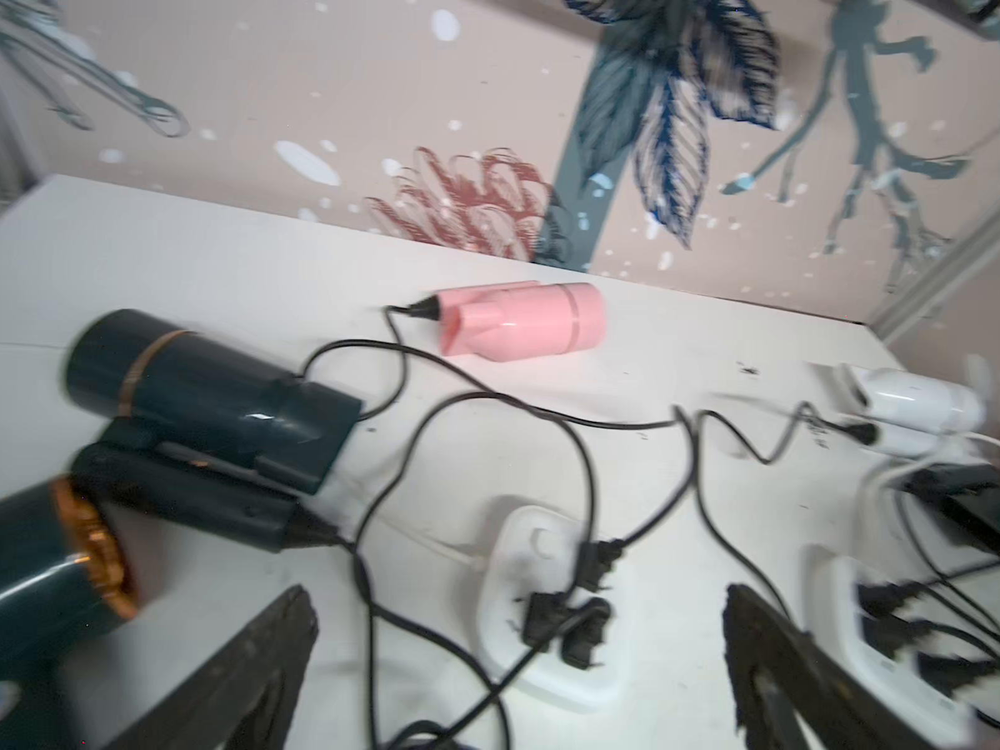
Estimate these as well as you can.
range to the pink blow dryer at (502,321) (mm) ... 372
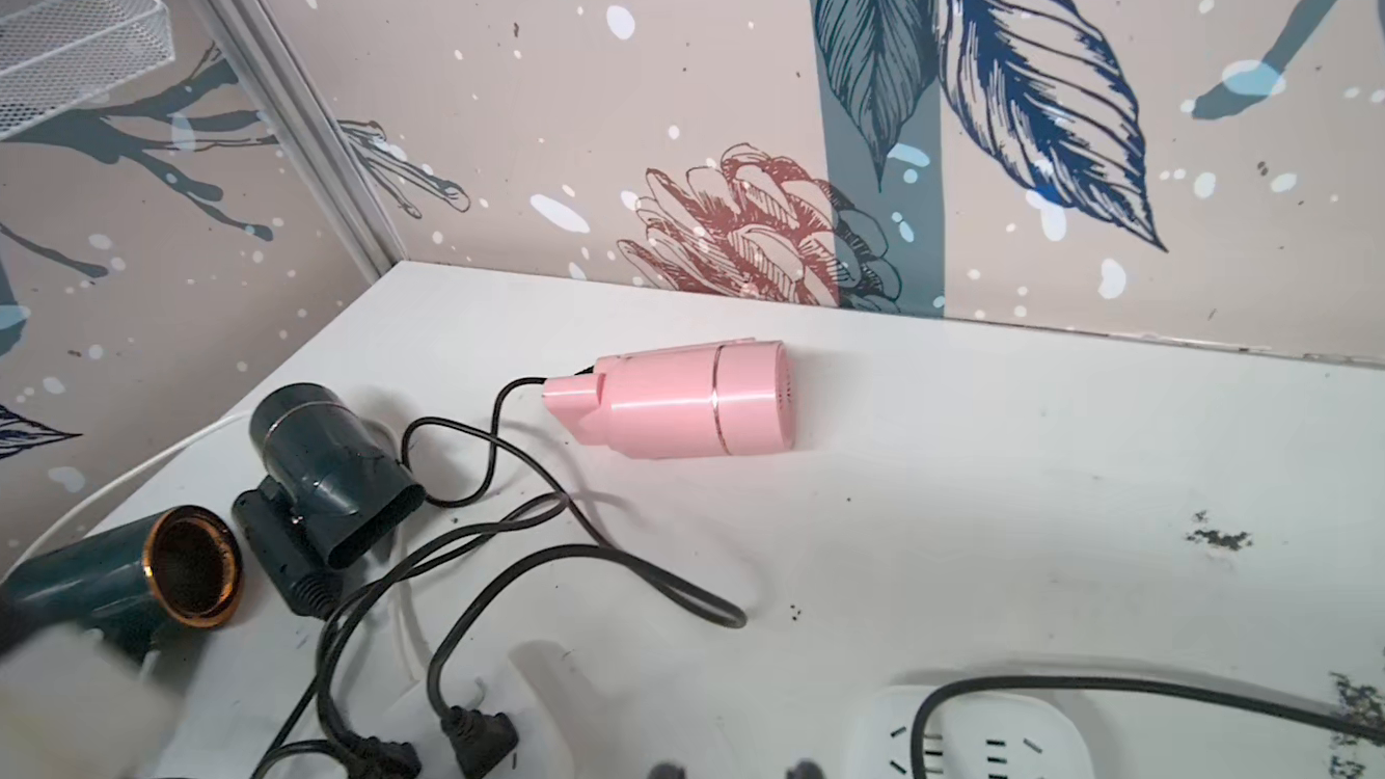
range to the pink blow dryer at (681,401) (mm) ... 434
